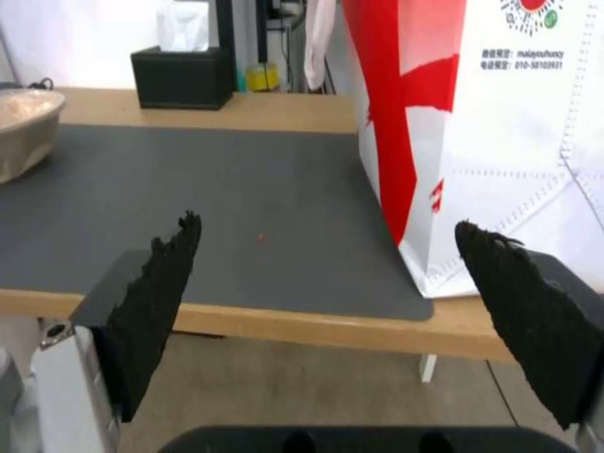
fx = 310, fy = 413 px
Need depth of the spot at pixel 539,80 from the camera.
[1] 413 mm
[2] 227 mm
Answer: 2
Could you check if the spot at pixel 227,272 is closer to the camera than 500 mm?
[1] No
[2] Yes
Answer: 2
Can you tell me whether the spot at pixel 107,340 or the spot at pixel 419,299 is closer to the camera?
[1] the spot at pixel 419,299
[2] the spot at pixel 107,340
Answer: 2
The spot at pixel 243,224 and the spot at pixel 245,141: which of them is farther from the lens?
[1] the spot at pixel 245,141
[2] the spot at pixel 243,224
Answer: 1
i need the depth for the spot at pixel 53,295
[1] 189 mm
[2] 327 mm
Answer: 2
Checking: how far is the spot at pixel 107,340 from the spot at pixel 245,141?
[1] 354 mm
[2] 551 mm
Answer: 2
